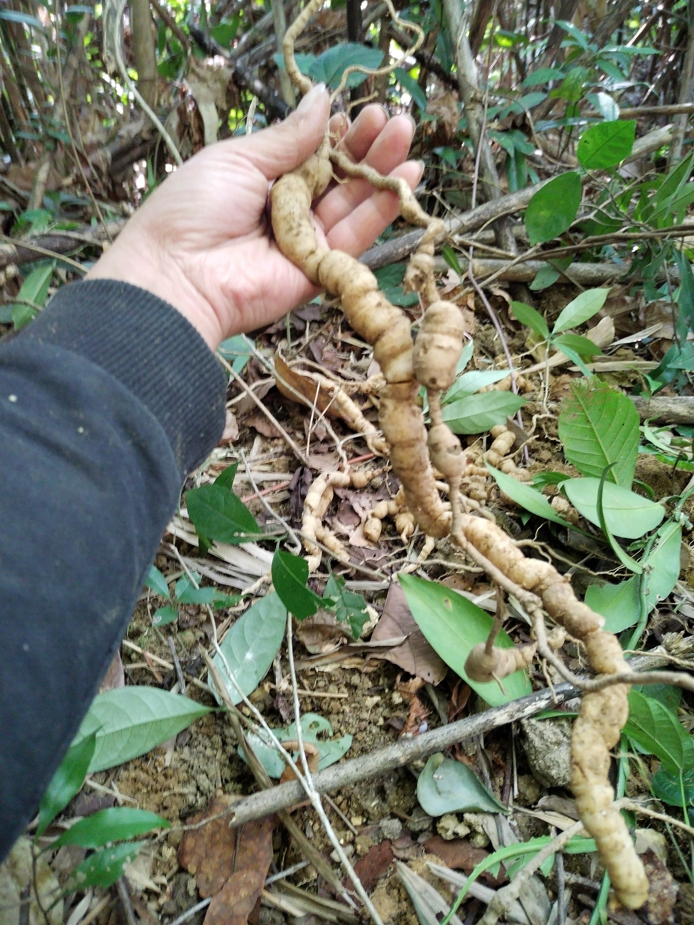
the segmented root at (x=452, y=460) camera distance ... 10.2 inches.
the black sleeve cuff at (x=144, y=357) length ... 3.7 inches.
